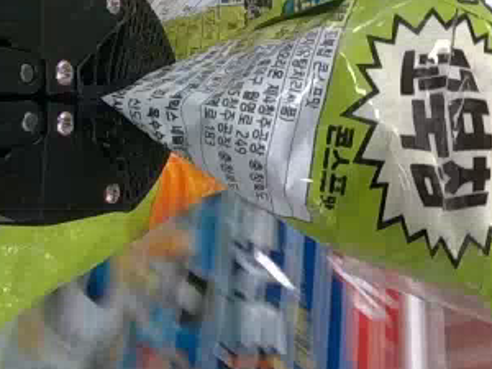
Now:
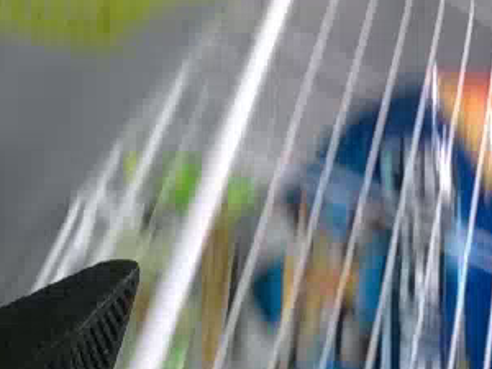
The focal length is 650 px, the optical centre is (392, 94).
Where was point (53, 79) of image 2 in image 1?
out of view
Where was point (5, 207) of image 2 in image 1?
out of view
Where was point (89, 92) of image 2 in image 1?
out of view
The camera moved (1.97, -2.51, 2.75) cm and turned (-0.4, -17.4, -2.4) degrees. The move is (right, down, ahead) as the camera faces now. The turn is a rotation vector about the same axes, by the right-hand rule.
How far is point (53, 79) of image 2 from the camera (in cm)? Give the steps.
Match in image 1: out of view, so can't triangulate
Depth ≈ 113.1 cm
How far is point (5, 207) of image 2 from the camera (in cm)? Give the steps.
Match in image 1: out of view, so can't triangulate
Depth ≈ 103.2 cm
